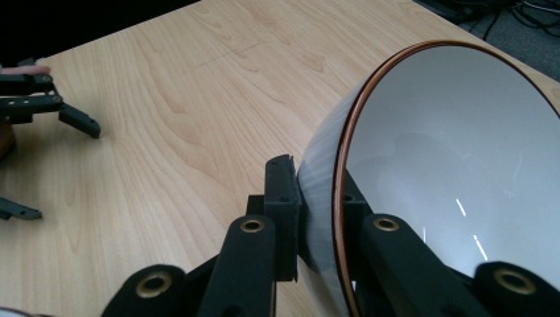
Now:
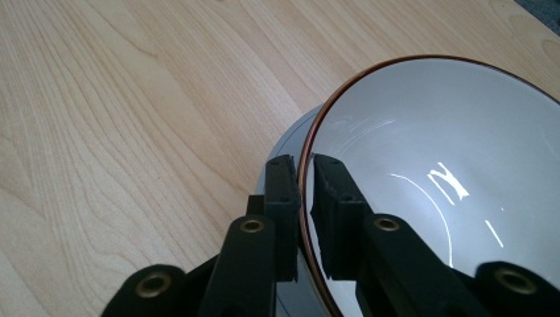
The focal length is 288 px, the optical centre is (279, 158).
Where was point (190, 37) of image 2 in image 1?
[304, 92]
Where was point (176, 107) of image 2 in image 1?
[298, 131]
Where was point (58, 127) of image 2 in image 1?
[230, 141]
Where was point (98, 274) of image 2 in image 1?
hidden
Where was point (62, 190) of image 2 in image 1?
[235, 174]
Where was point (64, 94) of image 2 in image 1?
[232, 123]
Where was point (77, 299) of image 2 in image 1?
hidden
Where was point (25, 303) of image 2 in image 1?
[220, 231]
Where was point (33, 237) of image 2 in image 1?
[221, 198]
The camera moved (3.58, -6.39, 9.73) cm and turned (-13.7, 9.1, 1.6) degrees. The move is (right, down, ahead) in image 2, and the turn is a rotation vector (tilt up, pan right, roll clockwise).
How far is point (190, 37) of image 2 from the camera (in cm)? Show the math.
Match in image 1: (304, 92)
Lens distortion: small
Without the rotation = (304, 92) rotated by (13.7, -9.1, -1.6) degrees = (255, 14)
Disparity in x = 255 - 190 = 65 px
Pixels from centre = 255 - 279 = -24 px
Depth = (focal length × move right - pixels from centre × move ahead) / disparity = (288 × 3.58 - (-24) × 9.73) / 65 = (1031.04 - (-233.52)) / 65 = 1264.56 / 65 = 19.5 cm
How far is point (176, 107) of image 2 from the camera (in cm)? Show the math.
Match in image 1: (298, 131)
Lens distortion: small
Without the rotation = (298, 131) rotated by (13.7, -9.1, -1.6) degrees = (250, 58)
Disparity in x = 250 - 176 = 74 px
Pixels from centre = 250 - 279 = -29 px
Depth = (focal length × move right - pixels from centre × move ahead) / disparity = (288 × 3.58 - (-29) × 9.73) / 74 = (1031.04 - (-282.17)) / 74 = 1313.21 / 74 = 17.7 cm
